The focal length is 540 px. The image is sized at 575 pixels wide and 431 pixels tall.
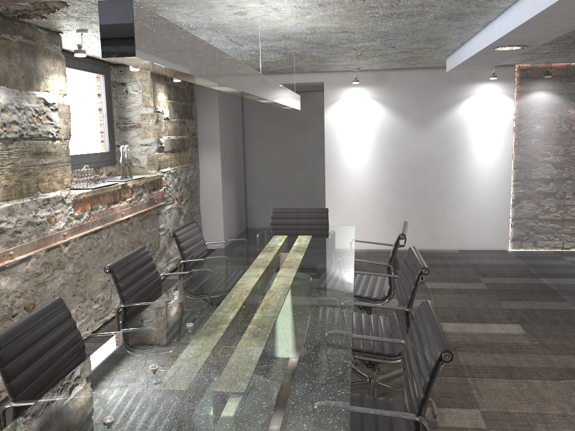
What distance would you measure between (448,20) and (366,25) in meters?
0.53

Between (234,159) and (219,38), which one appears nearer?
(219,38)

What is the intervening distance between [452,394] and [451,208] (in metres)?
3.71

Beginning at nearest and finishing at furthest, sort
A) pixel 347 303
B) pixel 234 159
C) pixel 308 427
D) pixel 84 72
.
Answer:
pixel 308 427, pixel 347 303, pixel 84 72, pixel 234 159

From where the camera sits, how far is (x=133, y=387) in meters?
1.65

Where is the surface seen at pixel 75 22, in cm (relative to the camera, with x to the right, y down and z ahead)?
(-128, -117, 324)

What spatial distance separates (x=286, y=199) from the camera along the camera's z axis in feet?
26.3

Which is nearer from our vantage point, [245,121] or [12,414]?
[12,414]

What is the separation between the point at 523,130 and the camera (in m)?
5.75

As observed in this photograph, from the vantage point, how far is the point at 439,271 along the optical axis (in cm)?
551

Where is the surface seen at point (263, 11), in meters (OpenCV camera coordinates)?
(-0.14, -1.17, 3.06)

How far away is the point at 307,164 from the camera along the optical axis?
310 inches

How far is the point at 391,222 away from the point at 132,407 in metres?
5.27

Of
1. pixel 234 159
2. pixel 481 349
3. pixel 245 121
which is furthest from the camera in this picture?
pixel 245 121

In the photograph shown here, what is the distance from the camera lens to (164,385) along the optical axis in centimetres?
165

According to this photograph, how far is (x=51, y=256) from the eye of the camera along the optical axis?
11.3 ft

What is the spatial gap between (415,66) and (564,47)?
1.71 m

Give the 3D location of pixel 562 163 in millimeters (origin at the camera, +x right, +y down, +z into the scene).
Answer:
(2409, -457, 4673)

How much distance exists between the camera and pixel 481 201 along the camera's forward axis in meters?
6.32

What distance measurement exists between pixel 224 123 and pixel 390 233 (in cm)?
251

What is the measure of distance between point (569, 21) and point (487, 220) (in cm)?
379

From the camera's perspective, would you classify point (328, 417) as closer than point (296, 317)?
Yes

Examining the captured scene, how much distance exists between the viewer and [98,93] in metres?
4.94
